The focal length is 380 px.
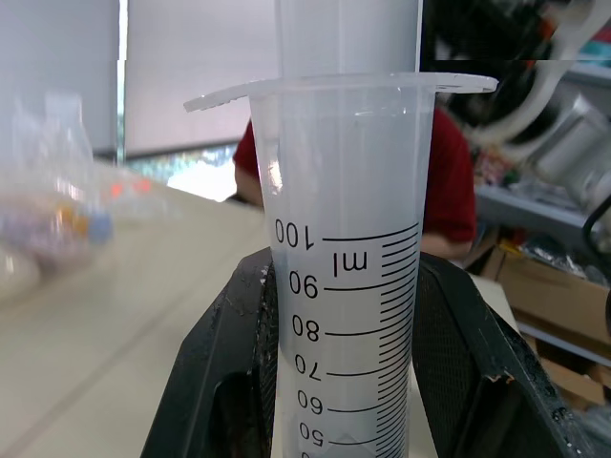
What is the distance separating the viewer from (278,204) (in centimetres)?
7.5

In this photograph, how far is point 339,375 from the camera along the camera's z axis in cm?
8.0

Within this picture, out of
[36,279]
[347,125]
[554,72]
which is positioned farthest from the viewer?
[36,279]

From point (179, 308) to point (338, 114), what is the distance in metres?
0.337

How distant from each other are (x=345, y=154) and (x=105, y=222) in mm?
438

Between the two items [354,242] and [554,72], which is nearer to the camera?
[354,242]

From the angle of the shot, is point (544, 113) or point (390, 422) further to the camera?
point (544, 113)

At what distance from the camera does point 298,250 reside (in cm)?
7.3

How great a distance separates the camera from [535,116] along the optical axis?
9.66 inches

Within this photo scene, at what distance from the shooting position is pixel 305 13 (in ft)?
0.220

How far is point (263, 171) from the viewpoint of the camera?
77 mm

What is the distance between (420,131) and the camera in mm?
70

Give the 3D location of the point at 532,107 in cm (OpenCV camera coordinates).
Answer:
(14.4, -7.9, 23.7)

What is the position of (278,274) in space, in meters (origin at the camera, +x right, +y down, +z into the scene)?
(-0.006, 0.009, 0.081)

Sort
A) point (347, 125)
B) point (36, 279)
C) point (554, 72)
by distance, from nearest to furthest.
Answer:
point (347, 125) → point (554, 72) → point (36, 279)

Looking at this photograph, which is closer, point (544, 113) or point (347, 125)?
point (347, 125)

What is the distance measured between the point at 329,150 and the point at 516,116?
22.9 centimetres

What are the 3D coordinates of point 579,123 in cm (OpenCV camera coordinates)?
(18.4, -7.2, 25.0)

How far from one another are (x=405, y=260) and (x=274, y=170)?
0.103 ft

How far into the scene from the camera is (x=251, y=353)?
6.0cm

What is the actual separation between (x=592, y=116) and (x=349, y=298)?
270 mm

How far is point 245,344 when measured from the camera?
0.202 feet

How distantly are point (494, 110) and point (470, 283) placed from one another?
211 mm
